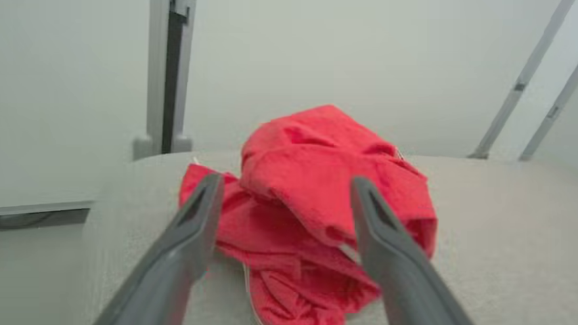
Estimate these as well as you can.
Prompt: What distance separates the clothing at x=318, y=157 from the camera? Tell me briefly.
Response: Roughly 19.3 cm from the viewpoint.

Prompt: What distance separates the spot at pixel x=270, y=285 from the camera? Tell me briefly.
Response: Looks like 20.9 cm.

Prompt: Am I right that the spot at pixel x=29, y=278 is closer to the camera than the spot at pixel x=218, y=295, or not? Return a boolean.
Response: false

Prompt: What's the range from the camera to the spot at pixel x=39, y=6? Tell me briefly.
Response: Somewhere near 48.9 cm.

Prompt: farther from camera: the spot at pixel x=393, y=69 or the spot at pixel x=90, y=56? Tell me briefly.
Response: The spot at pixel x=393, y=69 is further.

